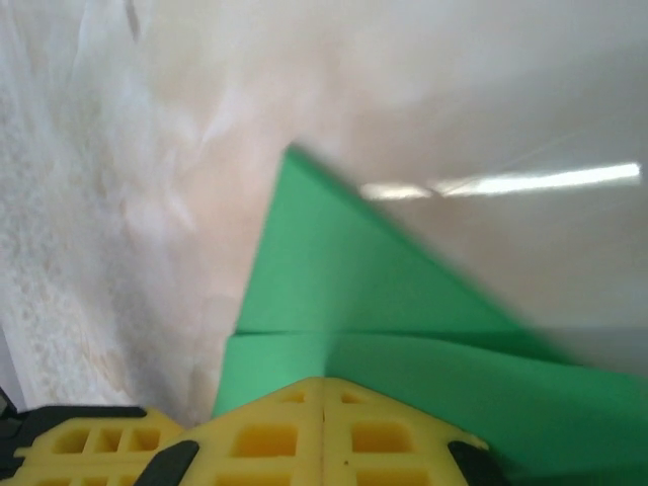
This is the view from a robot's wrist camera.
In this image, which is closer: pixel (247, 384) or pixel (506, 413)? Tell me briefly. -> Pixel (506, 413) is closer to the camera.
Tell me the distance from the viewpoint to pixel (323, 331). Tell me briefly. -> It's 9 centimeters away.
Report the depth difference of pixel (274, 194) with respect to pixel (338, 43). Tell me briefly. -> It's 2 centimeters farther away.
Depth to pixel (447, 120), please. Tell me briefly. -> 6 centimeters from the camera.
What's the distance to pixel (28, 392) from the camera position? Tell me briefly. -> Its depth is about 52 centimeters.
What's the distance between pixel (447, 120) and pixel (274, 194)? Tell me briefly. -> Just about 4 centimeters.
In the actual world, pixel (338, 43) is how far from pixel (247, 384)? Tell me briefly. -> About 9 centimeters, straight-line.
